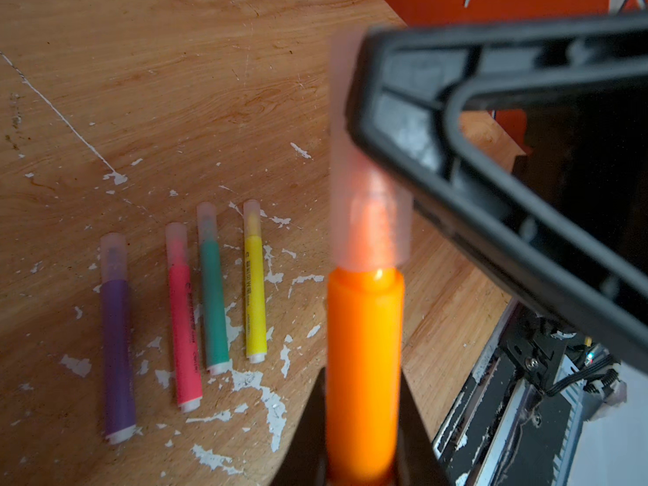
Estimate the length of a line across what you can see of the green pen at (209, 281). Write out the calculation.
True size ≈ 13.5 cm
Opposite edges: (202, 203), (219, 373)
Apparent size = √((219 - 202)² + (373 - 203)²) = 171 px
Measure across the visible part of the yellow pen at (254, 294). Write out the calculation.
True size ≈ 13.5 cm
Opposite edges: (252, 199), (256, 363)
Apparent size = √((256 - 252)² + (363 - 199)²) = 164 px
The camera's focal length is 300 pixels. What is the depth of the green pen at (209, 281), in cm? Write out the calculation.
Depth = focal length × true size / apparent size = 300 × 13.5 / 171 = 23.7 cm
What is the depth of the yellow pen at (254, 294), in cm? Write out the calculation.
Depth = focal length × true size / apparent size = 300 × 13.5 / 164 = 24.7 cm
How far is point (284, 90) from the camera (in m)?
0.381
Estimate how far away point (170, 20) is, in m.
0.359
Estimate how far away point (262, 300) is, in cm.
25.1
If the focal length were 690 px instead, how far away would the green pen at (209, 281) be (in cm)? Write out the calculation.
Depth = focal length × true size / apparent size = 690 × 13.5 / 171 = 54.5 cm
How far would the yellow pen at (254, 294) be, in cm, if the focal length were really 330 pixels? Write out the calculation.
Depth = focal length × true size / apparent size = 330 × 13.5 / 164 = 27.2 cm
